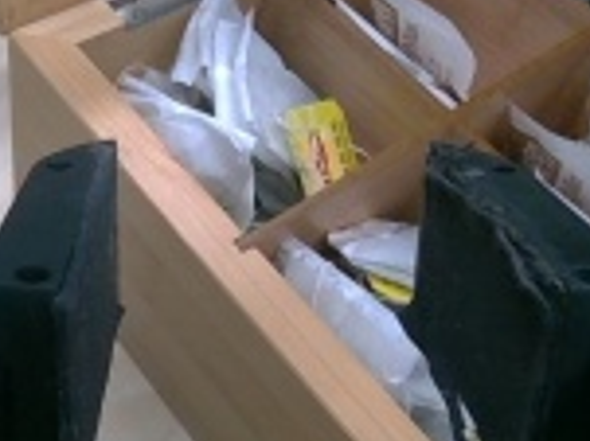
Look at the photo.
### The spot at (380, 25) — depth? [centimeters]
26.0 cm

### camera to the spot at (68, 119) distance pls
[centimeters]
19.6 cm

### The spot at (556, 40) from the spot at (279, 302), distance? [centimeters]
13.8 cm

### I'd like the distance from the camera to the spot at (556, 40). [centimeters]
26.2 cm

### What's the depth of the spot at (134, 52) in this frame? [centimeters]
21.8 cm

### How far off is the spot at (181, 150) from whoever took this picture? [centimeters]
19.5 cm

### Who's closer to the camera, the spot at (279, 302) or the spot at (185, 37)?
the spot at (279, 302)

